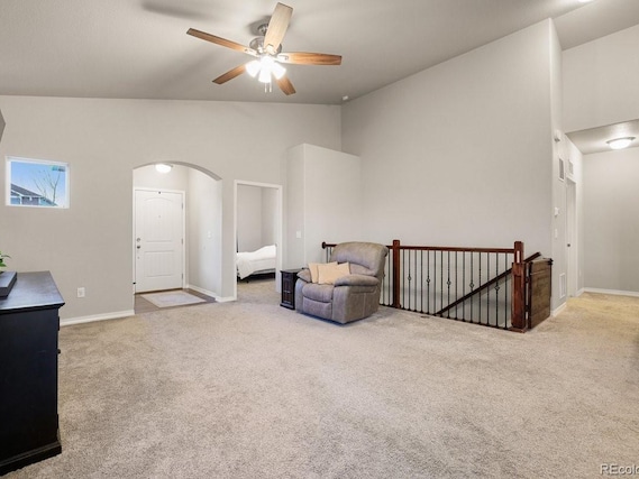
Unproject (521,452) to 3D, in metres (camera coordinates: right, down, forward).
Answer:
(1.04, 1.10, 1.75)

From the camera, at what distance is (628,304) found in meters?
5.21

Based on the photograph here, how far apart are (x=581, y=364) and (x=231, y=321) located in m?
3.63

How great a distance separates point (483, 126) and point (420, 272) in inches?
92.1

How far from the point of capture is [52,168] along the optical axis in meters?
4.18

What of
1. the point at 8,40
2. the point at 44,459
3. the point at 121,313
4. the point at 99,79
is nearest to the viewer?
the point at 44,459

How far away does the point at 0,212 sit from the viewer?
12.3 feet

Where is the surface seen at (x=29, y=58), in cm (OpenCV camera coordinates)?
(-265, -165, 303)

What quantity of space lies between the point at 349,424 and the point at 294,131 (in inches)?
210

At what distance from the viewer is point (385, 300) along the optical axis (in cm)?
596

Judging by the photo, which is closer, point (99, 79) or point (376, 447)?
point (376, 447)

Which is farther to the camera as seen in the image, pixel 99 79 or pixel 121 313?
pixel 121 313

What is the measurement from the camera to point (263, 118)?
5.89 metres

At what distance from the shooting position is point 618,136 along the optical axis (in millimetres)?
5126

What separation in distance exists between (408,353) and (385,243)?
310 centimetres

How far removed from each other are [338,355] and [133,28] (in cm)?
341

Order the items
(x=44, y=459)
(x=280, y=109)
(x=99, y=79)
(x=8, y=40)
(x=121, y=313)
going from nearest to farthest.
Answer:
1. (x=44, y=459)
2. (x=8, y=40)
3. (x=99, y=79)
4. (x=121, y=313)
5. (x=280, y=109)

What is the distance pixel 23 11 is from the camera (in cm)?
240

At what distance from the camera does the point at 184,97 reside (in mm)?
4887

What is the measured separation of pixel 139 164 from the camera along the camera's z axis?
469cm

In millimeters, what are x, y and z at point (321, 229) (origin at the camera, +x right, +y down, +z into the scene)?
(35, -181, 5997)

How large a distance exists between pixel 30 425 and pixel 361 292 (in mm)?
3232

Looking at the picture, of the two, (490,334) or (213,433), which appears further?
(490,334)
